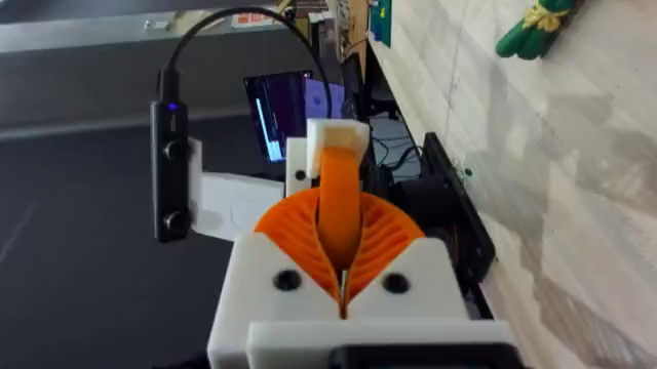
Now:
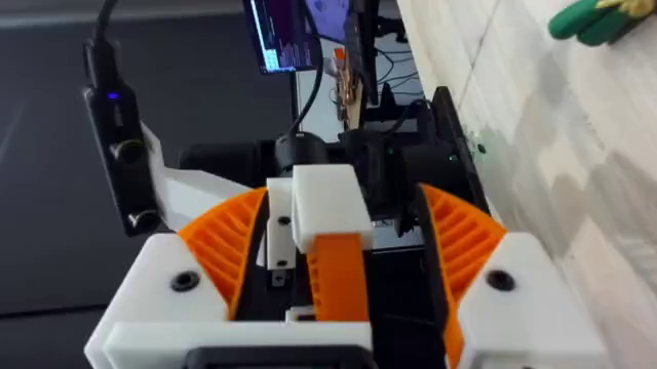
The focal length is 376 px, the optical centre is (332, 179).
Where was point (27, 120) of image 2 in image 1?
[37, 218]
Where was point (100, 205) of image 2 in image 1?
[100, 299]
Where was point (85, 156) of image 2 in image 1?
[90, 250]
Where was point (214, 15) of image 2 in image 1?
[220, 117]
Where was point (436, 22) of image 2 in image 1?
[420, 83]
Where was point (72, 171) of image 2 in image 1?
[75, 266]
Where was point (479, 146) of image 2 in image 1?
[466, 170]
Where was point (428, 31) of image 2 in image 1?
[414, 92]
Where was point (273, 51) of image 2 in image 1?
[276, 143]
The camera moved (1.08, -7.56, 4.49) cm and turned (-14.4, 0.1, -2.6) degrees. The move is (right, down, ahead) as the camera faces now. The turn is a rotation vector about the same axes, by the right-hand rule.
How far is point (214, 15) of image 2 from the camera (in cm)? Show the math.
In image 1: (220, 117)
Lens distortion: small
Corrected for the turn = (220, 117) rotated by (14.4, -0.1, 2.6) degrees = (216, 8)
Disparity in y = 8 - 15 = -7 px, too small to triangulate
Estimated depth ≈ 302.0 cm
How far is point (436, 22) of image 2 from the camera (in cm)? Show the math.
In image 1: (420, 83)
Lens distortion: small
Corrected for the turn = (420, 83) rotated by (14.4, -0.1, 2.6) degrees = (435, -22)
Disparity in y = -22 - 22 = -44 px
Pixels from centre = -22 - 179 = -201 px
Depth = (focal length * move down - pixels from centre * move ahead) / disparity = (376 * (-7.56) - (-201) * 4.49) / (-44) = (-2842.56 - (-902.49)) / (-44) = -1940.07 / (-44) = 44.1 cm
